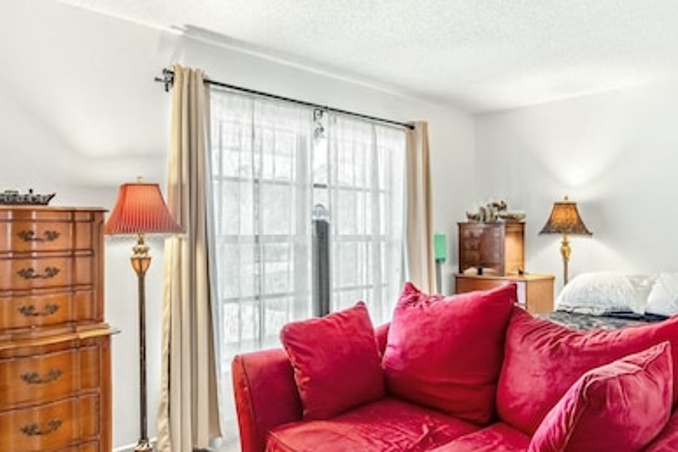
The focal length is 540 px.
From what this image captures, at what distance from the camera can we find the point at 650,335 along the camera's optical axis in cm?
175

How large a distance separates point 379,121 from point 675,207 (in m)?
2.33

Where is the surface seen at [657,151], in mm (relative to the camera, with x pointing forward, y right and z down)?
(3861, 2430, -567)

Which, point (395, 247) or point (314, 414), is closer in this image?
point (314, 414)

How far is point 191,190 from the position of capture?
3.20 metres

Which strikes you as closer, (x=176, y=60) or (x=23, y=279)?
(x=23, y=279)

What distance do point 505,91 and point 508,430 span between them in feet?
9.91

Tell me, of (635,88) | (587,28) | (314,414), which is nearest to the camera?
(314,414)

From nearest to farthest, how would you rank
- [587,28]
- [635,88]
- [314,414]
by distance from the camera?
[314,414], [587,28], [635,88]

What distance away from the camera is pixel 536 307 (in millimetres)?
4272

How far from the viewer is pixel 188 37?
3.38m

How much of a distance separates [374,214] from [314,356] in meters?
2.02

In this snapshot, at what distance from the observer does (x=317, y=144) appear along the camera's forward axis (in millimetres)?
3900

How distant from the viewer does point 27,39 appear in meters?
2.88

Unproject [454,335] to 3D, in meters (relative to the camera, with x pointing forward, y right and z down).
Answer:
(2.33, 0.51, 0.48)

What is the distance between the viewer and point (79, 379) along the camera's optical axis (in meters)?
2.42

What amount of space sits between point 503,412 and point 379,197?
2.40 m

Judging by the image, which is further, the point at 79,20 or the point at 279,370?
the point at 79,20

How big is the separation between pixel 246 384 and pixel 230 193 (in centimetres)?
141

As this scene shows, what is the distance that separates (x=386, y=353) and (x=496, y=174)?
2.92m

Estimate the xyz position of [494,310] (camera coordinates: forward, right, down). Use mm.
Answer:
(2301, 689, 373)

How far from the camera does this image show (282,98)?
3.66m

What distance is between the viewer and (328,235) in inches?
155
